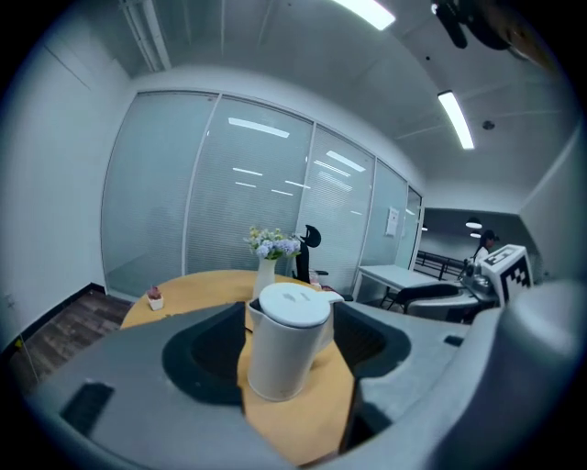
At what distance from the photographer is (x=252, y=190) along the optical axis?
1.273m

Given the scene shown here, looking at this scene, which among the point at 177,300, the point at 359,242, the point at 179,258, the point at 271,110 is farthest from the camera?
the point at 359,242

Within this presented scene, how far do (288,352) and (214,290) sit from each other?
22.60 inches

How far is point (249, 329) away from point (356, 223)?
177.4 centimetres

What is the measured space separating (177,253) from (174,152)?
3.140 feet

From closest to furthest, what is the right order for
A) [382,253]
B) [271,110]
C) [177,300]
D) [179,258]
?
1. [177,300]
2. [179,258]
3. [271,110]
4. [382,253]

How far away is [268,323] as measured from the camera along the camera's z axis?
19.3 centimetres

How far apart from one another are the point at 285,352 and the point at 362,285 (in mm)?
2199

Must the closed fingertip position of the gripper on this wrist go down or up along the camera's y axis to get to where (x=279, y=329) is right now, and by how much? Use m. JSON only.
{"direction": "down", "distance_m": 0.089}

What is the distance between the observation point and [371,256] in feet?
6.584

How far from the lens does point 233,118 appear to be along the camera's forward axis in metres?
1.085

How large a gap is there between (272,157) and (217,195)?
25.89 inches

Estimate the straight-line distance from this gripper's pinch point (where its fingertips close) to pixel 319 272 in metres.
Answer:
1.469

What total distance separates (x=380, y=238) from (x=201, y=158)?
257.6 centimetres

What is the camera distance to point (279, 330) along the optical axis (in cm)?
18.5

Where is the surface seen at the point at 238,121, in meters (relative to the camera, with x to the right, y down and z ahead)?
(-0.543, -1.138, 1.109)

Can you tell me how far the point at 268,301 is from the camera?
0.220 meters

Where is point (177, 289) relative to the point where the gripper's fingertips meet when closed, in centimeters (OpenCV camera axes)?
(-55.0, 20.5, 40.3)

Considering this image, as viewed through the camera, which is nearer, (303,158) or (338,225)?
(303,158)

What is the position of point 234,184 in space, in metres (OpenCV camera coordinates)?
(-0.552, -0.478, 1.202)

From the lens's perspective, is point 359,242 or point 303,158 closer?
point 303,158

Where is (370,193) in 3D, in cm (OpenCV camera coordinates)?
(112.0, -60.4, 181.5)

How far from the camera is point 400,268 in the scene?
1812 mm

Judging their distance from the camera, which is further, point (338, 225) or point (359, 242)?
point (359, 242)

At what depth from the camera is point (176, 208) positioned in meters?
1.034

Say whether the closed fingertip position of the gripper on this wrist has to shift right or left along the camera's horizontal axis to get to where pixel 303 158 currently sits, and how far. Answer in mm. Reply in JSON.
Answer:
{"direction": "right", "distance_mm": 103}

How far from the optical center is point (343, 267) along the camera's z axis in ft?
5.950
